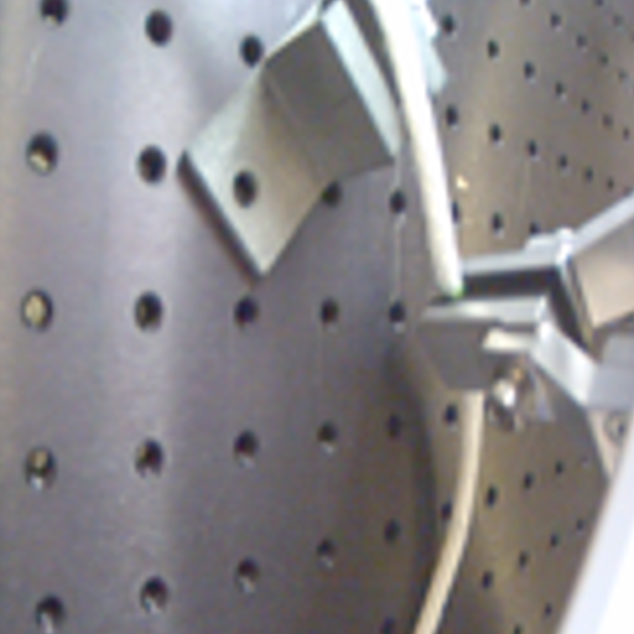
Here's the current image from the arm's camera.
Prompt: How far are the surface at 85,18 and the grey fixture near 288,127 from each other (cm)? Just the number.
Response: 5.5

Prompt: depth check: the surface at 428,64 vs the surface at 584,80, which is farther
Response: surface at 584,80

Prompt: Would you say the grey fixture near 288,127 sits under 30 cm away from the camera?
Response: Yes

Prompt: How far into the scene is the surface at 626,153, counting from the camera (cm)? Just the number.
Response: 26.1

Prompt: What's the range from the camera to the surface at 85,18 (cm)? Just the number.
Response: 11.0

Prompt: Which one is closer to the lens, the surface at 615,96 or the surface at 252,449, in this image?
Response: surface at 252,449

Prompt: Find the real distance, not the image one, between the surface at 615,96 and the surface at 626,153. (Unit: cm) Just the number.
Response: 2.4

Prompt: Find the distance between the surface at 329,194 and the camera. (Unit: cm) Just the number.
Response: 15.3

